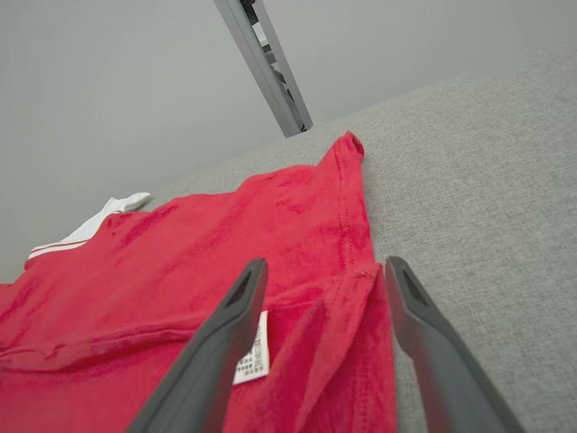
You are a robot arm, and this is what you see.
The z-distance from the camera to the spot at pixel (x=511, y=341) is 10 cm.
The distance between the lens and the spot at pixel (x=34, y=171) is 73 cm.
Between the spot at pixel (x=367, y=363) and the spot at pixel (x=368, y=45), the object deeper in the scene is the spot at pixel (x=368, y=45).
The spot at pixel (x=126, y=374) appears at a camera distance of 17 cm.
As the crow flies, the spot at pixel (x=149, y=97) to the spot at pixel (x=34, y=171) is 36 cm.
